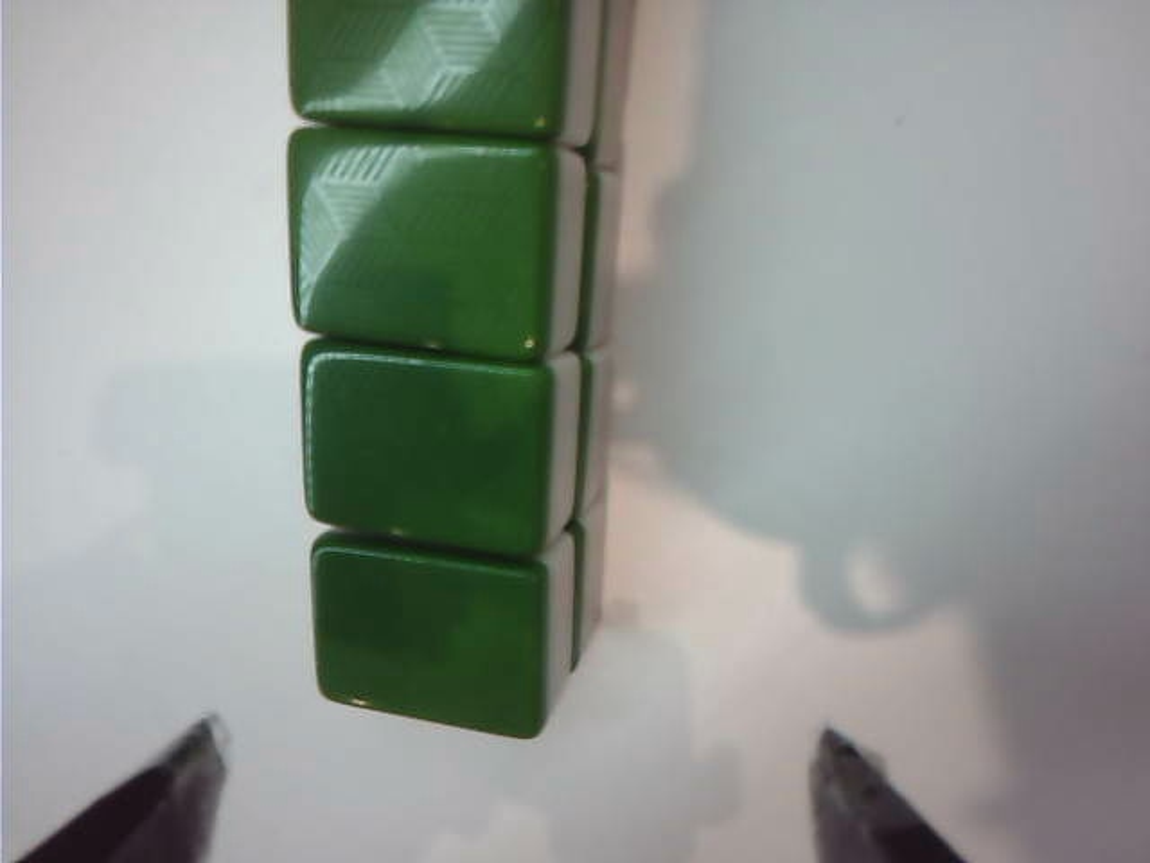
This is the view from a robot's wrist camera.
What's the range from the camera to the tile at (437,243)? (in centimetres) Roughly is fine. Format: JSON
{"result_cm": 12}
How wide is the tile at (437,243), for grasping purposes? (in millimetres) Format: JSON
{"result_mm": 31}
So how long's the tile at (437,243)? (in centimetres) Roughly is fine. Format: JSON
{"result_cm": 5}
